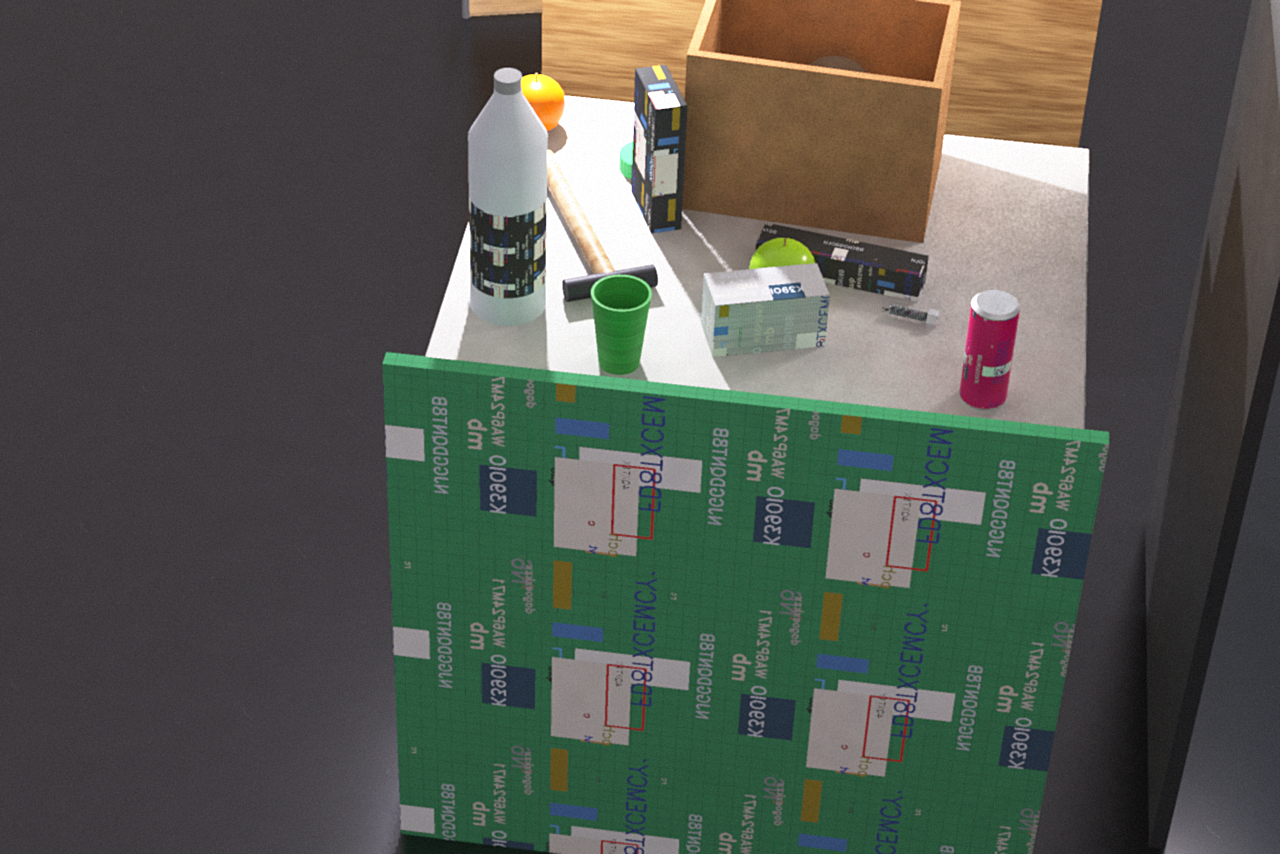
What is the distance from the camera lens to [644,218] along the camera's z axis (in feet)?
10.664

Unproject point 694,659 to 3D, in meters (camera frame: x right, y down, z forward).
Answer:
(0.062, 0.264, 3.051)

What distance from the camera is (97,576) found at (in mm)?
3648

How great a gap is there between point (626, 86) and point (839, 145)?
70.4cm

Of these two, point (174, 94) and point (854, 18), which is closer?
point (854, 18)

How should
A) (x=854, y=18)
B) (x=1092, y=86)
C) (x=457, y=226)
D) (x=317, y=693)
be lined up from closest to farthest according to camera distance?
(x=854, y=18) → (x=317, y=693) → (x=457, y=226) → (x=1092, y=86)

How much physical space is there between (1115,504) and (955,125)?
586mm

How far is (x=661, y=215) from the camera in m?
3.219

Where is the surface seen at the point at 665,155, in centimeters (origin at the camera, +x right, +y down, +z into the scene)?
(3.0, -32.0, 316.4)

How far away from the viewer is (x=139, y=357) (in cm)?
401.5

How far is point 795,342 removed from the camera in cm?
306.1

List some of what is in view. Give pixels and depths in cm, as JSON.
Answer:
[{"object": "bottle", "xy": [508, 207], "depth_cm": 297.8}, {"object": "hammer", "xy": [586, 240], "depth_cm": 317.7}]

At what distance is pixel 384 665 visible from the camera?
3535 millimetres

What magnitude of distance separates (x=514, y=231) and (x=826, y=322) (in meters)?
0.370

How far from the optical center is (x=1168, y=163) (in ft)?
14.760

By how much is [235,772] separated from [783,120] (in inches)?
42.10

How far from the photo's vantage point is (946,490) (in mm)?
2841

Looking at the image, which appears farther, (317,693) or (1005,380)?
(317,693)
